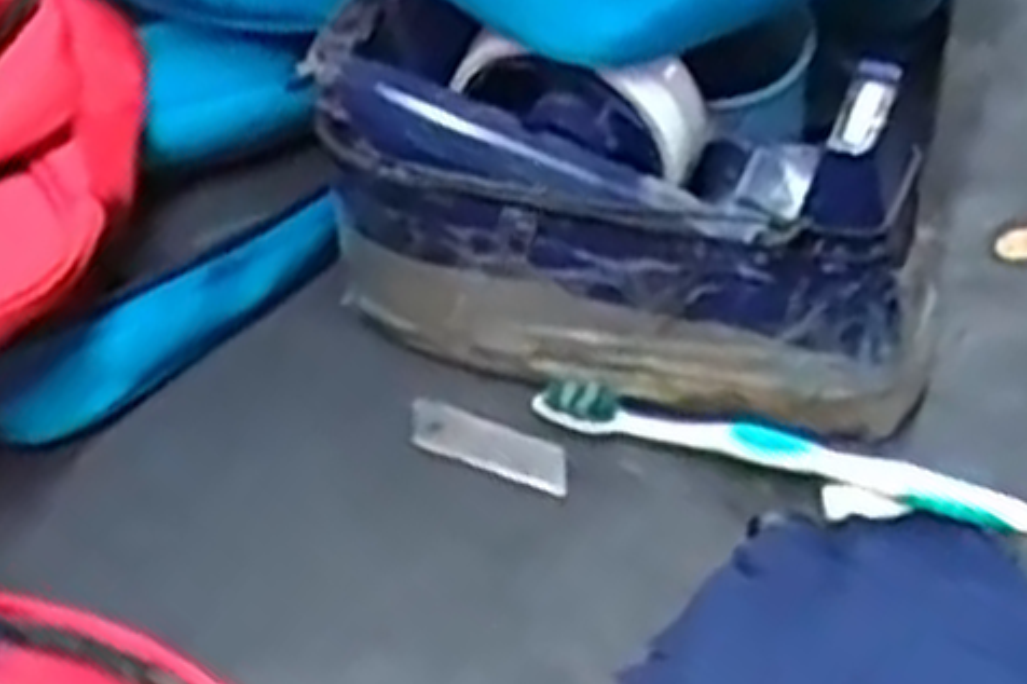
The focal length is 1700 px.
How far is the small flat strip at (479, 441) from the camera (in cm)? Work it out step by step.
Edges: (410, 419), (567, 474)
True size ~ 5.7 cm
Size in pixels = sqrt((567 - 410)**2 + (474 - 419)**2) = 166 px
Depth = focal length * true size / size in pixels = 1700 * 5.7 / 166 = 58.4 cm
